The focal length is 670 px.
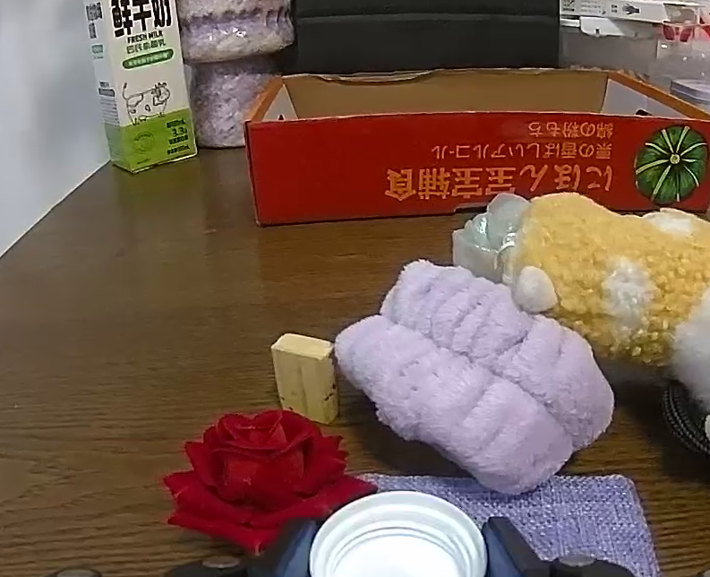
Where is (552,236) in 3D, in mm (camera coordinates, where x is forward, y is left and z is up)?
(214, -65, 18)

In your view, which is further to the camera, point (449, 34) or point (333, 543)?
point (449, 34)

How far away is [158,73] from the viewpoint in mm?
606

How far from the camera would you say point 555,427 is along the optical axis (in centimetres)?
18.7

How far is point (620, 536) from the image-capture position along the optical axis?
0.181 metres

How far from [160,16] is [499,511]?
1.842 ft

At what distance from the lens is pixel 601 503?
194 mm

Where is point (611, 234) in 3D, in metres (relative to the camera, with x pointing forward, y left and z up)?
(0.214, -0.086, 0.020)

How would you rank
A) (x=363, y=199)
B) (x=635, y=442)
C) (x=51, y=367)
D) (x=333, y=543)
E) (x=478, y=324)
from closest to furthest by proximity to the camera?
(x=333, y=543) → (x=478, y=324) → (x=635, y=442) → (x=51, y=367) → (x=363, y=199)

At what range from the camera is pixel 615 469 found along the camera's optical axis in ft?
0.704

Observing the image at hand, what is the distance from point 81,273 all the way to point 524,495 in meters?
0.321

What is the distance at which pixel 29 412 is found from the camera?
0.892ft

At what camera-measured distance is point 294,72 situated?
2.176ft

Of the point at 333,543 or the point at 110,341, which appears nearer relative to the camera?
the point at 333,543

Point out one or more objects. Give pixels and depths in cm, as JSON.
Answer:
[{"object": "small pale wooden block", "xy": [306, 377], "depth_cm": 24.3}, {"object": "brown wood-grain tabletop", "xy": [64, 346], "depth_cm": 32.4}, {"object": "yellow-and-white plush sheep toy", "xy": [673, 310], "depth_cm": 20.5}, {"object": "green pumpkin", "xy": [672, 166], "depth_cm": 42.7}, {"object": "white round plastic cap", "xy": [397, 572], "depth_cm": 13.8}, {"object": "lilac fluffy rolled towel", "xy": [476, 391], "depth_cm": 19.1}]

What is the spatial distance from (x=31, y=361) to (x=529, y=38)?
1.736ft

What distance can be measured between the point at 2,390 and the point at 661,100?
51.9cm

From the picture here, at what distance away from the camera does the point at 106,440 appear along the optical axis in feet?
0.827
